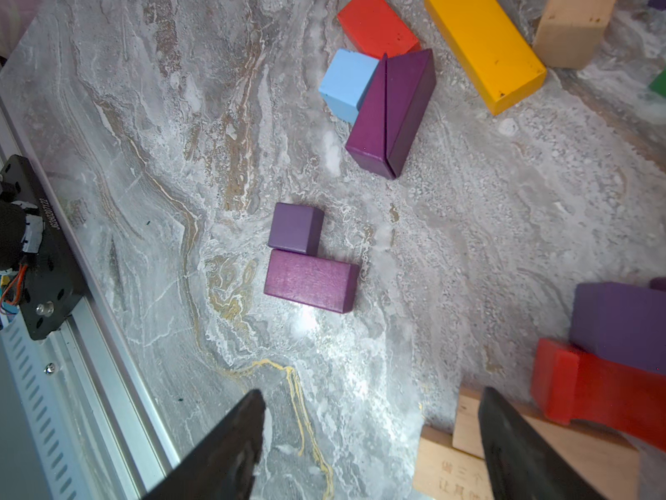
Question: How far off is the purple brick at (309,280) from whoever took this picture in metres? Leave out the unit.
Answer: 0.178

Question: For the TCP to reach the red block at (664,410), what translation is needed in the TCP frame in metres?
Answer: 0.120 to the right, 0.019 down, 0.012 forward

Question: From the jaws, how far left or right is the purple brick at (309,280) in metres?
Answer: 0.037 to the left

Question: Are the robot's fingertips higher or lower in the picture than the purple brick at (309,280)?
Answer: lower

